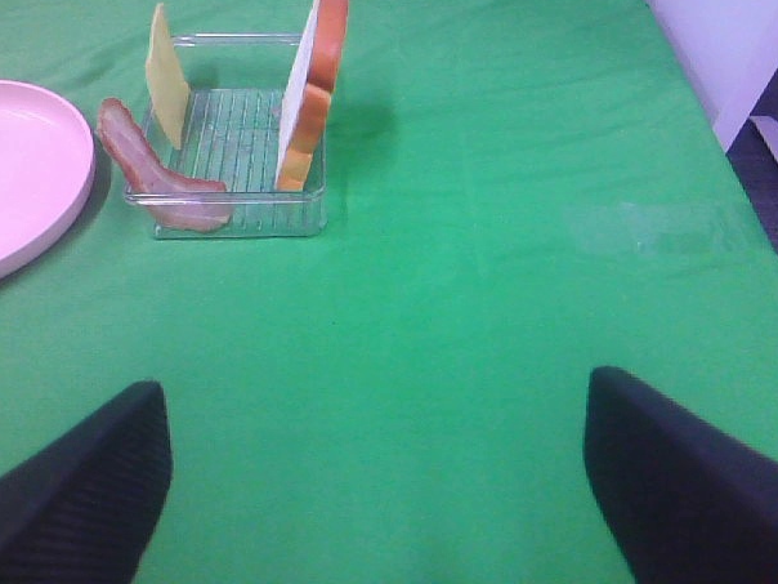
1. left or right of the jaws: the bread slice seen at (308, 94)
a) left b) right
a) left
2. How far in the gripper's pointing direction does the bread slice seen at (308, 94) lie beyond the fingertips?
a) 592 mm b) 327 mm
b) 327 mm
